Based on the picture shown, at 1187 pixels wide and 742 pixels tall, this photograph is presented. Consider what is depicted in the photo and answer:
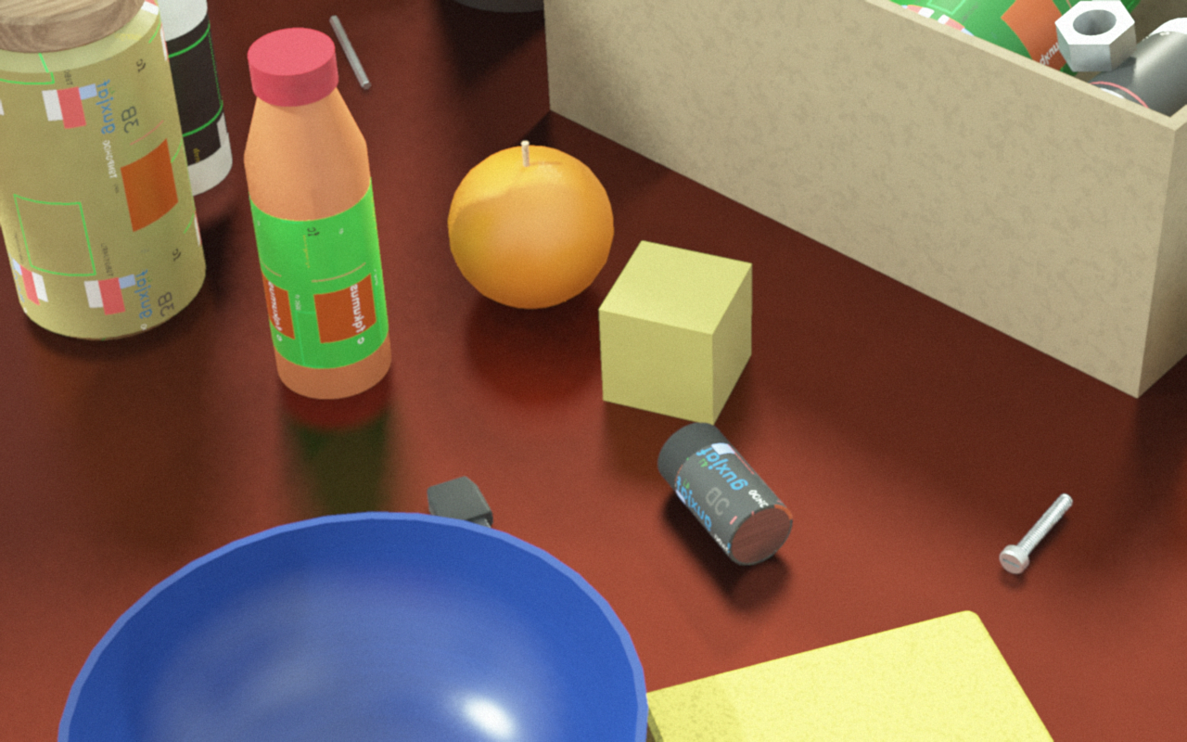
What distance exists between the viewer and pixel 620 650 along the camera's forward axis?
73.0cm

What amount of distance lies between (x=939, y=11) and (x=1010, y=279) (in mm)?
108

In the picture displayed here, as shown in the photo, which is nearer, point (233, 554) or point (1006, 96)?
point (233, 554)

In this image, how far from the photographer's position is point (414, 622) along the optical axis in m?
0.784

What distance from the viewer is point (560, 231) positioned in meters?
0.910

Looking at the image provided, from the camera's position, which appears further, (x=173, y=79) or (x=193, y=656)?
(x=173, y=79)

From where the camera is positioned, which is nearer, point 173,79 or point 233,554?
point 233,554

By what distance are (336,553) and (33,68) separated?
0.217 metres

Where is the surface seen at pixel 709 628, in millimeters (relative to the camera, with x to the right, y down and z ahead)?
(39, 87, 813)

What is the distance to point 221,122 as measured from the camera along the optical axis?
3.320 feet

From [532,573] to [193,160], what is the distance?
32.2cm

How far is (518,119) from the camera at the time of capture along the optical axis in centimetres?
105.0

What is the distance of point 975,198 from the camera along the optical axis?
0.900 metres

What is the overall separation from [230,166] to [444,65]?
11.6cm

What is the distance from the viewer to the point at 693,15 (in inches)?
37.71

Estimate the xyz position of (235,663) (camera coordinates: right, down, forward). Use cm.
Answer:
(-11.5, 9.4, 77.4)

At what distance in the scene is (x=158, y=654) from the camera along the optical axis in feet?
2.480

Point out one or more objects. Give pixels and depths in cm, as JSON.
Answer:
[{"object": "cube", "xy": [676, 332], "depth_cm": 86.9}]
